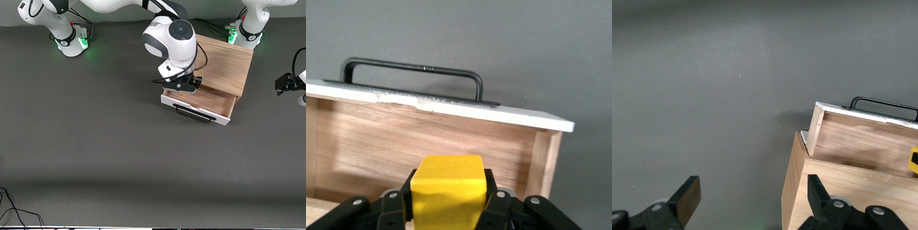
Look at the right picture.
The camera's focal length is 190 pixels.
Say whether the surface at (872,65) sits closer to the lens than the surface at (742,216) does.
Answer: yep
Work out how far the surface at (756,142) is from the camera's viewpoint. I need it in cm. Leave out the unit.
Answer: 62.2
Depth of the surface at (884,205) minus depth of the surface at (885,210), in cm? Leave out the unit.
Answer: 32.4
Quick one: depth of the surface at (872,103), in cm? Leave out the unit.
Answer: 57.3
